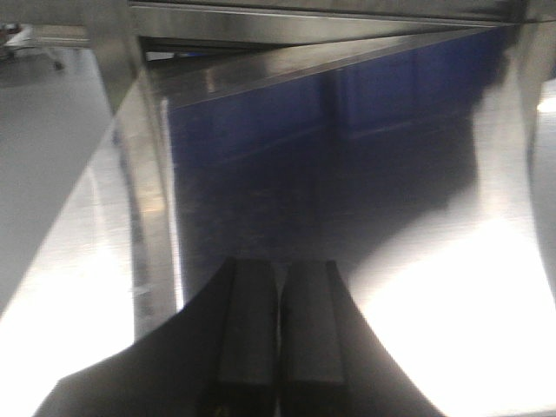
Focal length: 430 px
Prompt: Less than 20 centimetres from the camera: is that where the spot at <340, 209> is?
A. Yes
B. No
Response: B

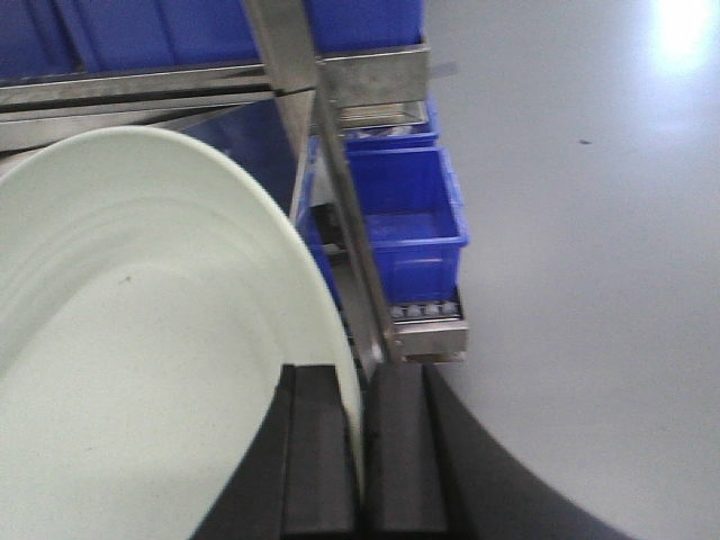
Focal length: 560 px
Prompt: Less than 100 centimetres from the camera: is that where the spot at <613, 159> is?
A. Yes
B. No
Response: B

